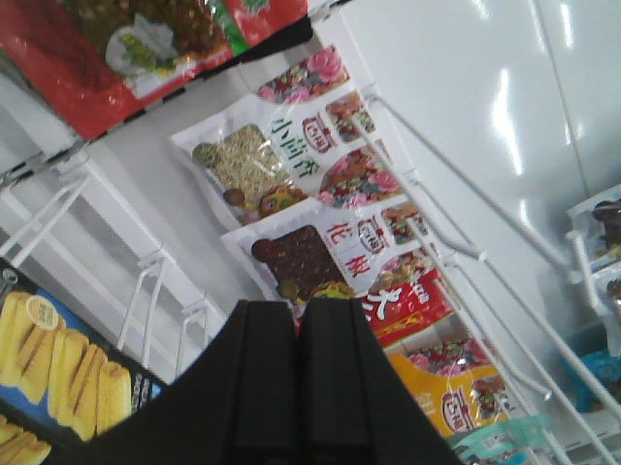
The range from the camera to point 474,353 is 67.6 cm.
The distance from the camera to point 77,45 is 36.5 cm.
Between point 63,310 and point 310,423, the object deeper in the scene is point 63,310.
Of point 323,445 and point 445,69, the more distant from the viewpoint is point 445,69.
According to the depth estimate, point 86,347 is 29.2 cm from the camera.
